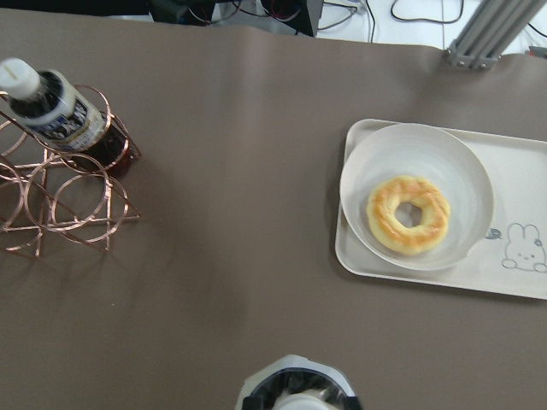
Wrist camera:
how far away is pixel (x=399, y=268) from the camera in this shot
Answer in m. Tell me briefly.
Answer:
Maybe 0.503 meters.
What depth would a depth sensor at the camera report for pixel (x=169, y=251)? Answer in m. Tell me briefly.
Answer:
0.506 meters.
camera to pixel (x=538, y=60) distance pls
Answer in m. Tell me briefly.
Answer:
0.610 meters.
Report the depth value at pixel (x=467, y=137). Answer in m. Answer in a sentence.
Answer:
That's 0.561 meters.
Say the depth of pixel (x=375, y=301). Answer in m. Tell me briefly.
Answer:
Roughly 0.493 meters from the viewpoint.
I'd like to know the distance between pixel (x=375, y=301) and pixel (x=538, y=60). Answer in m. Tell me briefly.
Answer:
~0.459 meters
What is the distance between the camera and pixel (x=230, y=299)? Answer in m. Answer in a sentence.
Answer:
I'd say 0.490 meters.
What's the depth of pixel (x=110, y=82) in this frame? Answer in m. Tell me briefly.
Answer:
Depth: 0.578 meters.
